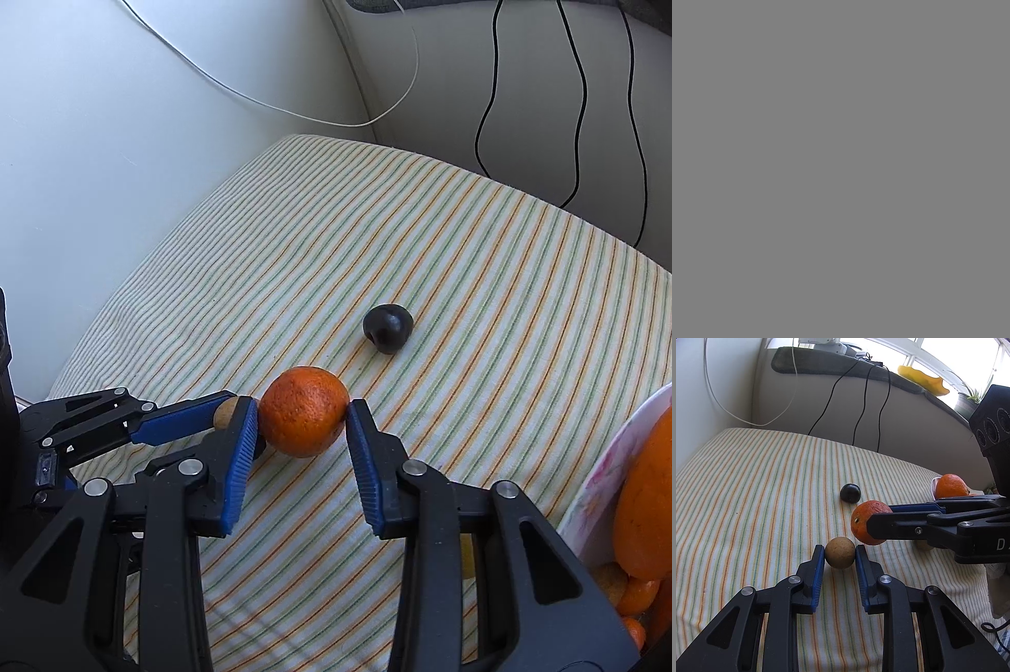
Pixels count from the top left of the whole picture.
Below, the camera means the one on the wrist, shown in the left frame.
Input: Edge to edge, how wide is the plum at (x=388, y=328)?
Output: I'd say 2.3 cm.
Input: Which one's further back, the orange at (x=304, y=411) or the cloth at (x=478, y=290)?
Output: I'd go with the cloth.
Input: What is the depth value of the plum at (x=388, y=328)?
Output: Somewhere near 14.5 cm.
